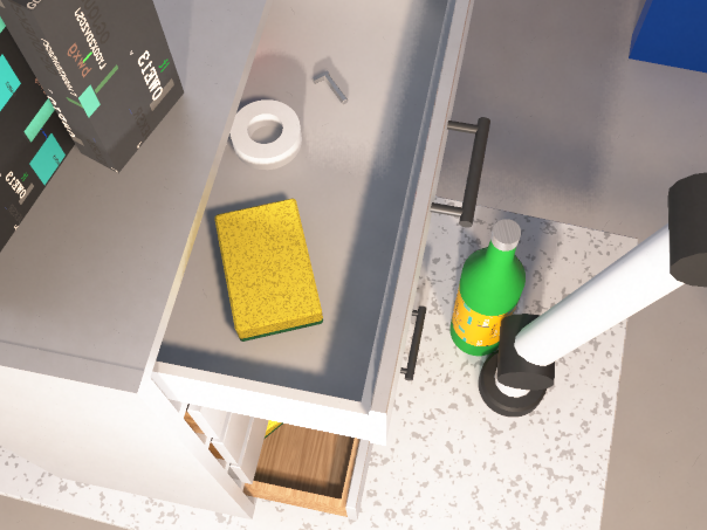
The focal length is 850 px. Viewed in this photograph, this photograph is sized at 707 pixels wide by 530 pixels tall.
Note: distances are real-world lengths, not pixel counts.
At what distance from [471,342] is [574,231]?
25.5 cm

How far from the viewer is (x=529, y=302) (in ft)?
3.926

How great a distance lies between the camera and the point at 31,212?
628 millimetres

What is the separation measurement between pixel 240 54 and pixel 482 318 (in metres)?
0.495

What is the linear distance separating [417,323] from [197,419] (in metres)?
0.457

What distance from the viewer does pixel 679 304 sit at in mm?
2196

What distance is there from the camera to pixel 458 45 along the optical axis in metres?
0.704

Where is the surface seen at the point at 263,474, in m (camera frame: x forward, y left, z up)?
(1.087, 0.114, -0.268)

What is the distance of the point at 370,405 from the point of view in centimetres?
59.5

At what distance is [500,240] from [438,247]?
33.4 centimetres

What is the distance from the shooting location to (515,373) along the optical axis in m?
0.985

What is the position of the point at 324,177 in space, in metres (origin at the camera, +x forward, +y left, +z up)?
(0.758, 0.025, 0.078)

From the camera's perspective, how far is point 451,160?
239.7 centimetres

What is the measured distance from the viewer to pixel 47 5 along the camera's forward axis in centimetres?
48.8

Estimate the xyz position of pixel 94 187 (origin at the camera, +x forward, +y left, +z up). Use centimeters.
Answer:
(63.5, 19.3, 5.8)

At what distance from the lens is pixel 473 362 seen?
3.813 feet
